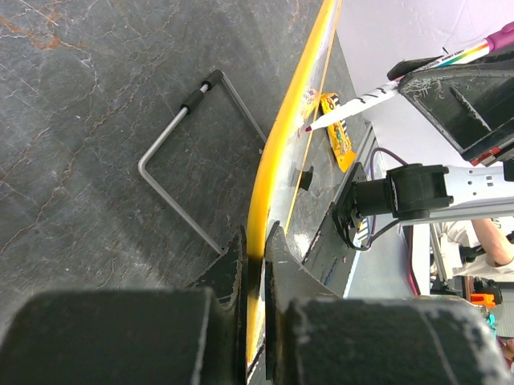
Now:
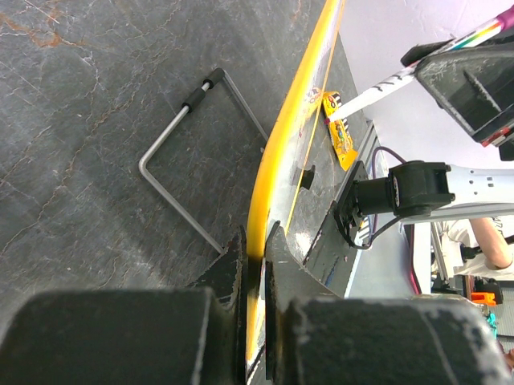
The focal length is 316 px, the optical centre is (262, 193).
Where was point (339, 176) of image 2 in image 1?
[337, 178]
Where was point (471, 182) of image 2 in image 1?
[469, 183]
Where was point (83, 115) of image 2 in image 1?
[82, 116]
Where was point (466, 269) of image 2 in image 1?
[465, 270]
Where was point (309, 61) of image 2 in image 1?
[305, 63]
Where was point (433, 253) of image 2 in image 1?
[432, 255]
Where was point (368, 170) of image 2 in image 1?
[366, 171]
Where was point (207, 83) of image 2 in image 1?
[206, 85]
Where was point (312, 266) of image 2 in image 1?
[311, 267]
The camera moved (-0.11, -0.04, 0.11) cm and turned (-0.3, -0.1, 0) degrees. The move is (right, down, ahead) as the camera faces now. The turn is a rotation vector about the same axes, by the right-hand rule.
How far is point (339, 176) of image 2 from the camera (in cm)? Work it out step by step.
In image 1: (337, 178)
Lens distortion: small
Corrected for the turn = (337, 178) rotated by (0.3, 0.1, 0) degrees = (338, 176)
Disparity in x = 338 − 339 = -1 px, too small to triangulate
Depth ≈ 54.4 cm
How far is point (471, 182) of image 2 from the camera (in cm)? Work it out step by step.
In image 1: (469, 183)
Lens distortion: small
Corrected for the turn = (469, 183) rotated by (0.3, 0.1, 0) degrees = (470, 181)
Disparity in x = 470 − 471 = -1 px, too small to triangulate
Depth ≈ 46.7 cm
